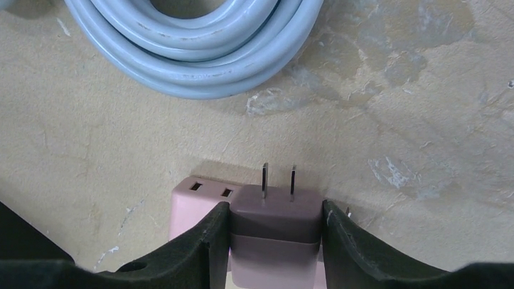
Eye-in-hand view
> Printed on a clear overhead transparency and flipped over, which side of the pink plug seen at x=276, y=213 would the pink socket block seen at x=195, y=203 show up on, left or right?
right
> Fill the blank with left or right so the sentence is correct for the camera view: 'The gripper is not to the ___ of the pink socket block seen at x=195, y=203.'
left
